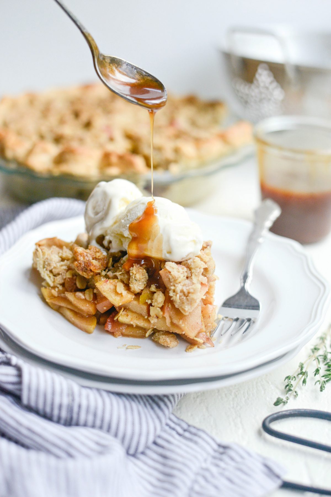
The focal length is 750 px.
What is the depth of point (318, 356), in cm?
48.9
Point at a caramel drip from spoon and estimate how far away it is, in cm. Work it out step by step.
Position in the image: (151, 144)
Edges: (151, 110), (153, 199)
Size in the image = √((153 - 151)² + (199 - 110)²) = 89 px
Physical size ≈ 5.7 cm
Depth = focal length × physical size / size in the image = 750 × 5.7 / 89 = 48.0 cm
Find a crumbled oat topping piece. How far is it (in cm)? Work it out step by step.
Position in the image: (184, 283)
Edges: (183, 262), (186, 314)
Size in the image = √((186 - 183)² + (314 - 262)²) = 52 px
Physical size ≈ 3.2 cm
Depth = focal length × physical size / size in the image = 750 × 3.2 / 52 = 46.2 cm
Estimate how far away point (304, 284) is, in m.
0.512
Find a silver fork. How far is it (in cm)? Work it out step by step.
Position in the image: (242, 300)
Edges: (232, 335), (269, 199)
Size in the image = √((269 - 232)² + (335 - 199)²) = 141 px
Physical size ≈ 9.5 cm
Depth = focal length × physical size / size in the image = 750 × 9.5 / 141 = 50.5 cm
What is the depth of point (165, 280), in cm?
45.7
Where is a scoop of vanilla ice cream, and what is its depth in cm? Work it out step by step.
Position in the image: (170, 229)
Edges: (110, 224), (202, 237)
Size in the image = √((202 - 110)² + (237 - 224)²) = 93 px
Physical size ≈ 5.8 cm
Depth = focal length × physical size / size in the image = 750 × 5.8 / 93 = 46.8 cm
